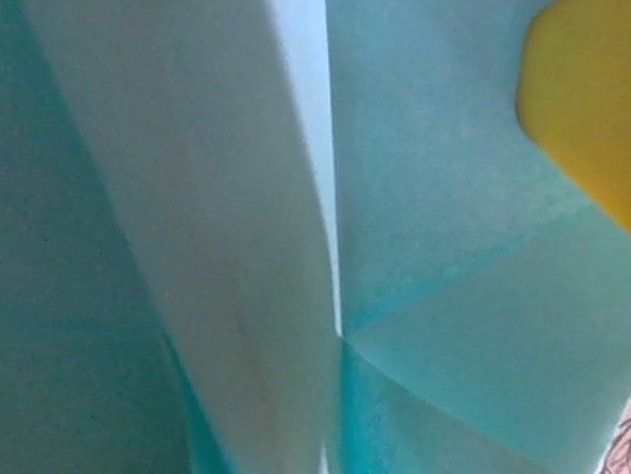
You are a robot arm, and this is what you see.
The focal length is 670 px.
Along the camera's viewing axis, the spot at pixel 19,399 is 9.6 cm out.
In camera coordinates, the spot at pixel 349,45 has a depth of 9.7 cm.
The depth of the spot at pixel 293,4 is 9.6 cm.
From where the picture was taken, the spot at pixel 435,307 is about 9.4 cm away.
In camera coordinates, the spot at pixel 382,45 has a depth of 9.6 cm.
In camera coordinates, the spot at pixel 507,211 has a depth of 9.2 cm.
